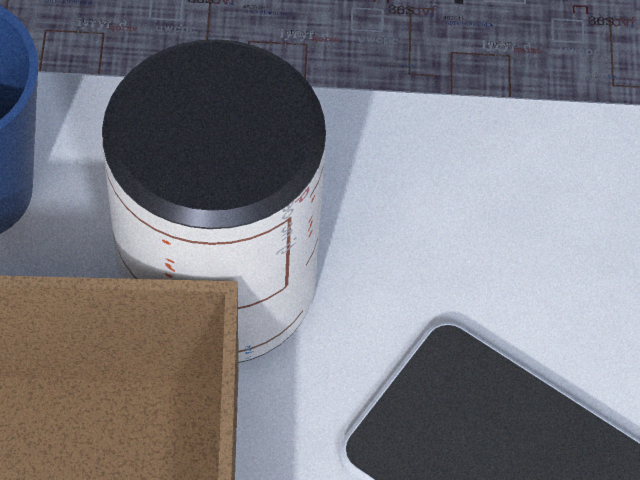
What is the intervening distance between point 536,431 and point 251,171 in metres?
0.15

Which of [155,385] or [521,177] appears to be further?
[521,177]

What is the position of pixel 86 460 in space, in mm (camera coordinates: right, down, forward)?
(-84, 79, 660)

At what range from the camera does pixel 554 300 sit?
70.2cm

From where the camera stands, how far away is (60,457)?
0.66 m

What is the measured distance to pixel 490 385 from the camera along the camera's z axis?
26.54 inches

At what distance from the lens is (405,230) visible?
0.71 metres

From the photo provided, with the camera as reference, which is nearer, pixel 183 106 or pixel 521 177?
pixel 183 106

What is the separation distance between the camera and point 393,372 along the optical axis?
68.4 cm

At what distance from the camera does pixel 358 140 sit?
0.73 meters

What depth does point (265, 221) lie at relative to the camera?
23.43 inches

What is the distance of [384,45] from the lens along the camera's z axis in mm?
1543

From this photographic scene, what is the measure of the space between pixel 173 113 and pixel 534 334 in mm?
175

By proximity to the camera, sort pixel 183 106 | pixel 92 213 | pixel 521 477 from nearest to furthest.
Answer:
pixel 183 106 < pixel 521 477 < pixel 92 213

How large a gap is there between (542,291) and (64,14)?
919 mm

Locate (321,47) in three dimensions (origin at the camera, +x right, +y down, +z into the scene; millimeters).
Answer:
(1, -161, 1540)

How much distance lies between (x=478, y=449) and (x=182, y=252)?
0.14 meters

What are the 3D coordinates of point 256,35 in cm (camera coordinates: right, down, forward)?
(-5.3, -17.2, 154.3)

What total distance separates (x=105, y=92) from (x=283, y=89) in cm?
14.9

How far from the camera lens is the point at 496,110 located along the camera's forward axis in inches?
29.28

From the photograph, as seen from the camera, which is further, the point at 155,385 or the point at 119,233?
the point at 155,385

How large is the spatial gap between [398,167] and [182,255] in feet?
0.48

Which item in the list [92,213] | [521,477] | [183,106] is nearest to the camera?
[183,106]
